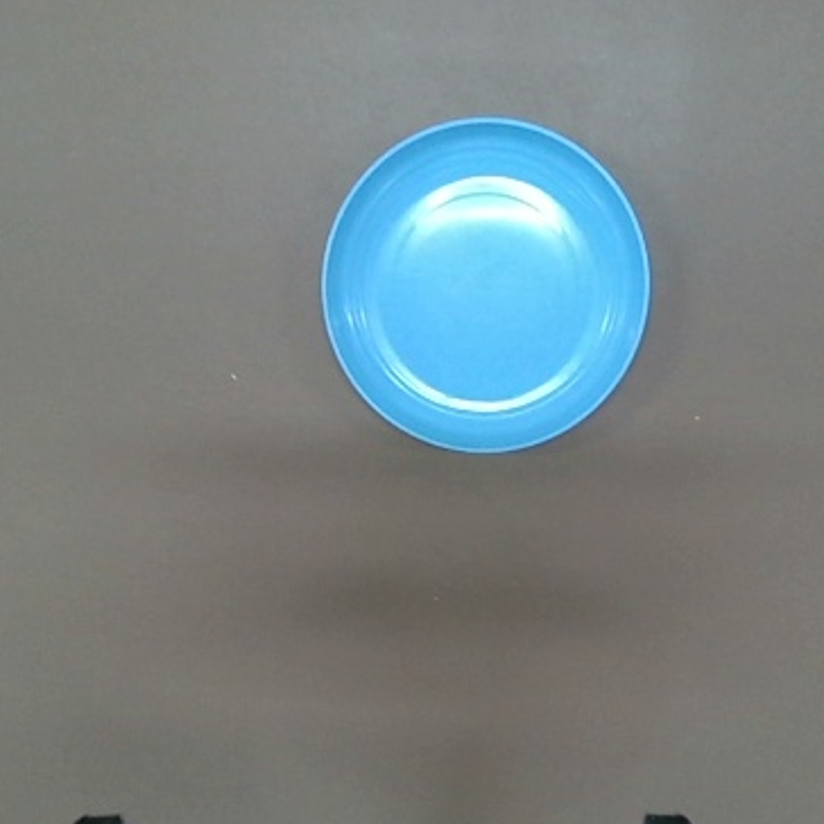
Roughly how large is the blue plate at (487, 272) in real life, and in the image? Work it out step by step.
Real size ≈ 19.6 cm
Edge pixels: (486, 118), (486, 451)
Apparent size = 451 - 118 = 333 px
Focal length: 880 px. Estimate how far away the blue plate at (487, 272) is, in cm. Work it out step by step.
Distance = focal length · real size / apparent size = 880 · 19.6 / 333 = 51.8 cm
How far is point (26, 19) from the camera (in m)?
0.516
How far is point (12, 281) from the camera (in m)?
0.562
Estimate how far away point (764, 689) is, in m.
0.617
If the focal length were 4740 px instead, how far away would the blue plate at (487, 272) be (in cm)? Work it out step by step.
Distance = focal length · real size / apparent size = 4740 · 19.6 / 333 = 279.0 cm
